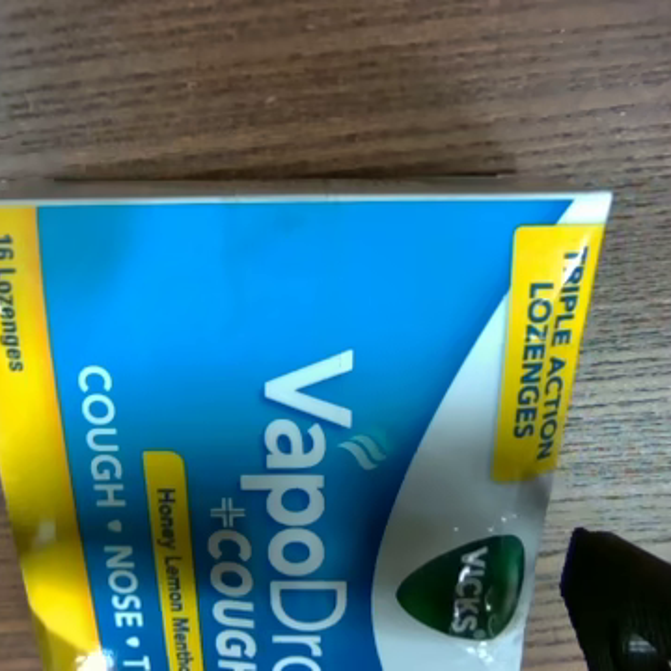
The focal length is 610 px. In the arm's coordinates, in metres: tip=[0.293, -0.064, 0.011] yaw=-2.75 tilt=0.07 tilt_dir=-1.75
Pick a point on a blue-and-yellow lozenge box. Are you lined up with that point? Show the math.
Blue-and-yellow lozenge box: at (280, 468)
Spot straight below the gripper: (289, 555)
Offset right in the image ≈ -0.002 m
Offset up in the image ≈ 0.022 m
Image right, in the arm's axes = (cos(yaw), sin(yaw)) = (cos(-2.75), sin(-2.75)) = (-0.924, -0.382)
Image up, in the arm's axes = (-sin(yaw), cos(yaw)) = (0.382, -0.924)
Move = offset right · image right + offset up · image up = -0.002 · (-0.924, -0.382) + 0.022 · (0.382, -0.924) = (0.010, -0.020) m
New position = tip + move = (0.293, -0.064) + (0.010, -0.020) = (0.303, -0.084) m
Distance to move = √(0.010² + (-0.020)²) = 0.022 m
Lined up (within 0.02 m)? 0.022 ≥ 0.02, so no
